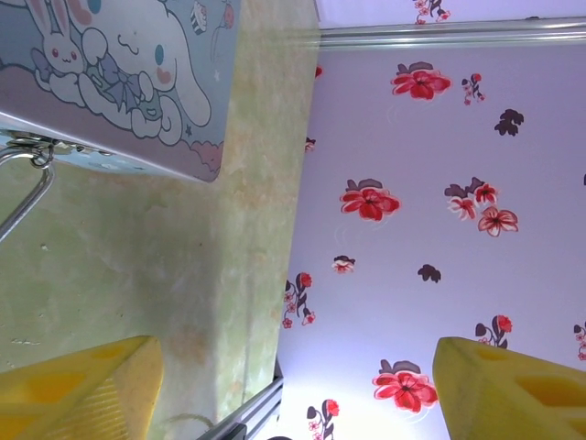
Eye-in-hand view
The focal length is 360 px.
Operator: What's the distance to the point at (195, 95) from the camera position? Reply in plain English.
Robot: Around 7.1 in.
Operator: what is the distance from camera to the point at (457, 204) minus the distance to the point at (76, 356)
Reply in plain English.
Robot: 24.6 in more distance.
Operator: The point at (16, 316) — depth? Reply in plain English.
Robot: About 6.9 in.
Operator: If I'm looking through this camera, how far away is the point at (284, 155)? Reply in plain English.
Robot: Estimated at 23.1 in.
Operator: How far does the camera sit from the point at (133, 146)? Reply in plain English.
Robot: Depth: 5.5 in.
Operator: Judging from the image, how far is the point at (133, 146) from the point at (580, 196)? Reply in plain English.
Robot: I'd say 31.0 in.
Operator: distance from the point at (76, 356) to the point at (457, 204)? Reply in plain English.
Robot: About 28.6 in.
